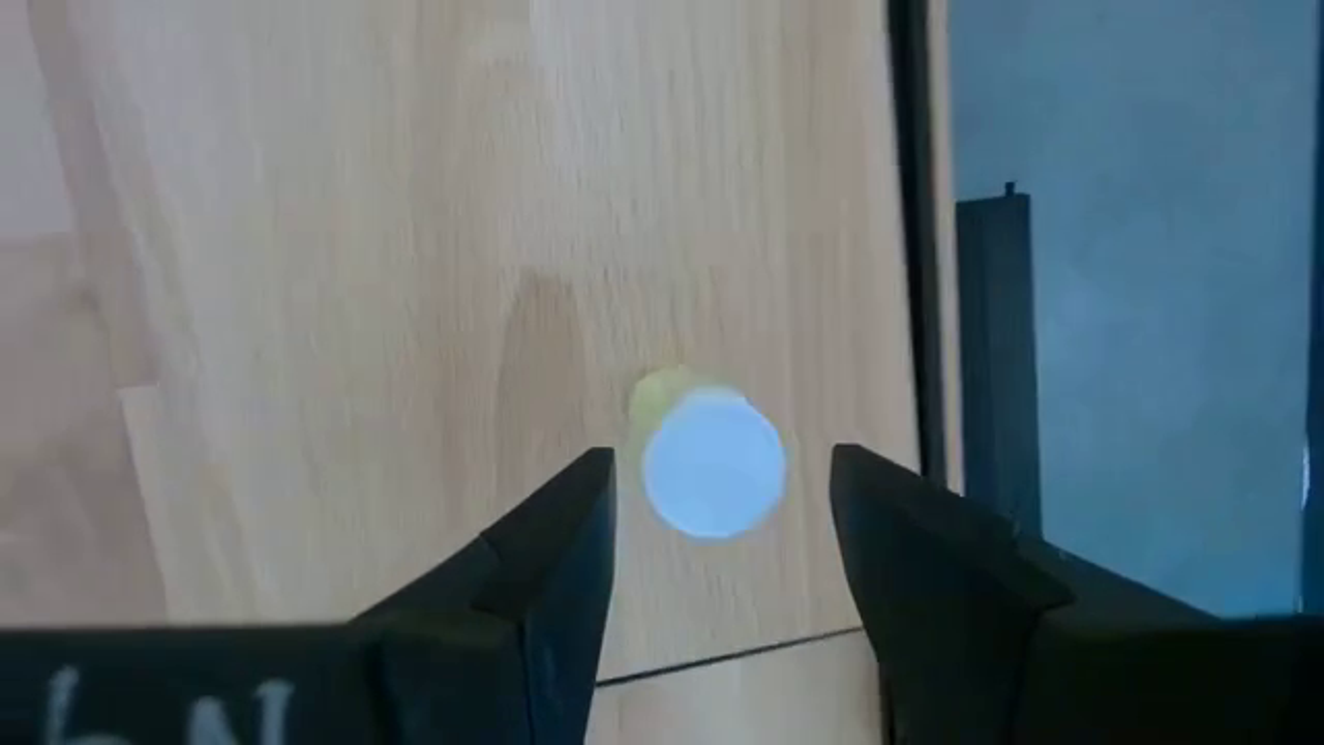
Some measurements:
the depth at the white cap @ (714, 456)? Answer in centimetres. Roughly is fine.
12 cm
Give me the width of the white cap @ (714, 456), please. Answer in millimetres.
26 mm
